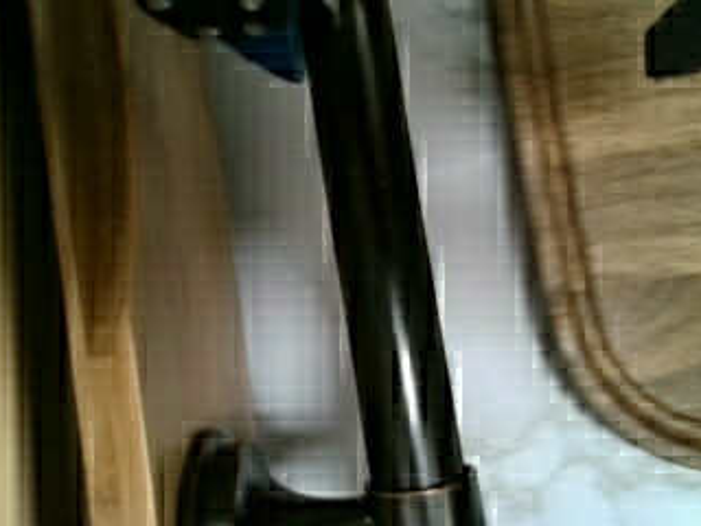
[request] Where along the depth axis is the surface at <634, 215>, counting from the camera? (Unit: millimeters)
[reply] 218 millimeters
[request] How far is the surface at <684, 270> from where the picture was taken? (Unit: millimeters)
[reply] 216 millimeters
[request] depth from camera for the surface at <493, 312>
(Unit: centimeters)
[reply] 23.3 centimeters
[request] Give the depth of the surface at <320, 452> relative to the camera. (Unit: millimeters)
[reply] 237 millimeters
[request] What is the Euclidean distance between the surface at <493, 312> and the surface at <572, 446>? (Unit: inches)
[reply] 2.0 inches
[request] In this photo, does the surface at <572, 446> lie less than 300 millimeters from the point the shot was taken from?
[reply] yes
